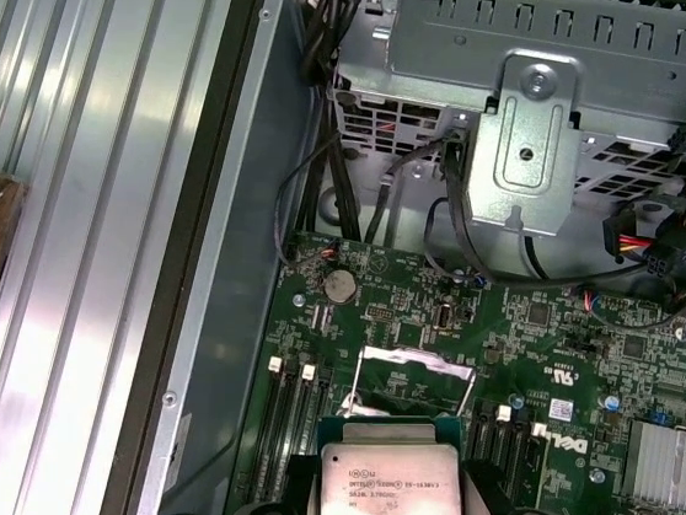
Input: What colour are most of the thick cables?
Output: Black.
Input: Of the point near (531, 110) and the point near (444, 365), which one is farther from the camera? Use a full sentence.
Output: Of the point near (444, 365) and the point near (531, 110), the one farther from the camera is the point near (444, 365).
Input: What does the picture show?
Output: A gripper holds a silvery processor over a green motherboard inside an open metal computer case, with a ribbed metal surface to the left.
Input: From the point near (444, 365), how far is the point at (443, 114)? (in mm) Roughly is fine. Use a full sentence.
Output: The Euclidean distance from the point near (444, 365) to the point at (443, 114) measures 149 millimetres.
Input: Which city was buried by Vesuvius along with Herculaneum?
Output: Pompeii.
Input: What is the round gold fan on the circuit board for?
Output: It's not a fan; it's a silvery coin-shaped battery.
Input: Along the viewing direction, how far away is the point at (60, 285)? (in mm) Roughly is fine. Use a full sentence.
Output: Measured from the camera, the point at (60, 285) is 338 millimetres away.
